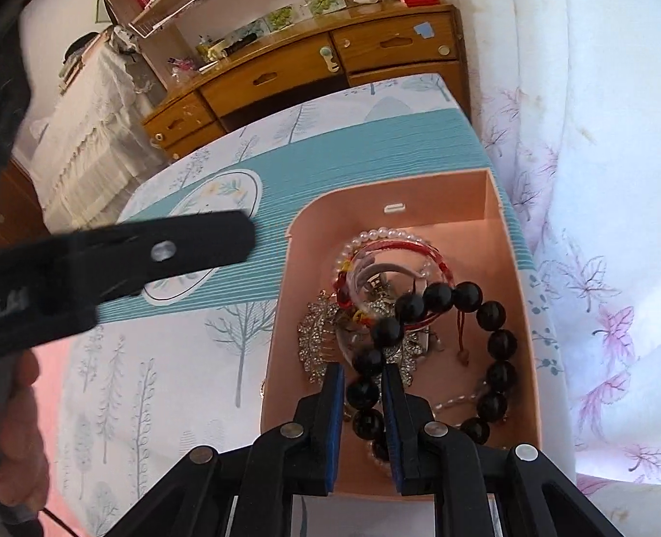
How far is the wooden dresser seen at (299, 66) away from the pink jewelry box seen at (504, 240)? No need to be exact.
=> 0.90 metres
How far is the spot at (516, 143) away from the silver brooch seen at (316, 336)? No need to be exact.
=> 0.47 metres
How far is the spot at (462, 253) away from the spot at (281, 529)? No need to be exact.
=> 0.19 metres
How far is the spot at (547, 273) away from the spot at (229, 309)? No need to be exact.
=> 0.39 metres
